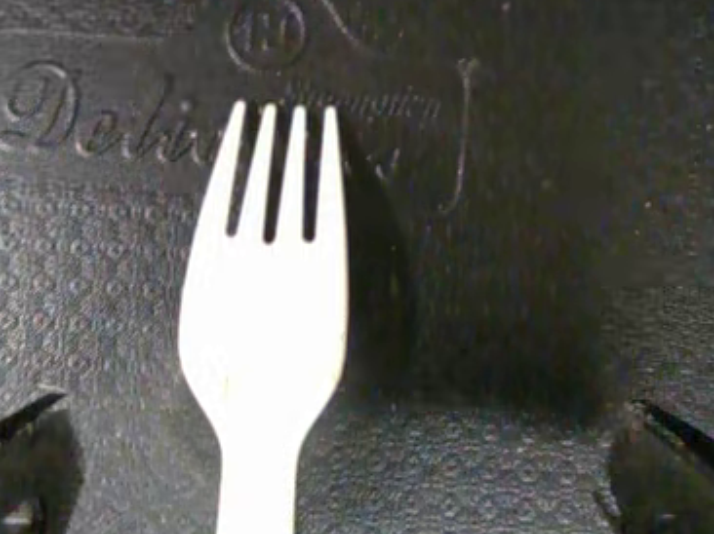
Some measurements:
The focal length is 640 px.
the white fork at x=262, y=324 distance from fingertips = 2.0 centimeters
